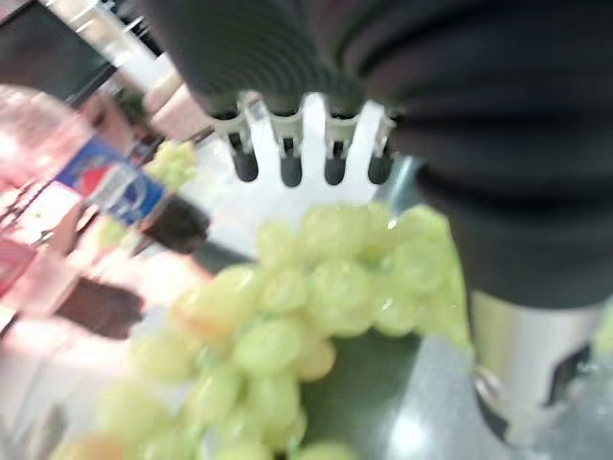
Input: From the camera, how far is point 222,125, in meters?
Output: 0.115 meters
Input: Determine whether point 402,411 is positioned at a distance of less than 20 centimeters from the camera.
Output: yes
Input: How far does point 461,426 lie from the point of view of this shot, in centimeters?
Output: 11.2 centimeters
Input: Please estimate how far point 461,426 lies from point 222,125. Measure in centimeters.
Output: 14.5 centimeters
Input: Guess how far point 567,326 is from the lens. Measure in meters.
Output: 0.063 meters
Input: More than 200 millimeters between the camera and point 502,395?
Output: no
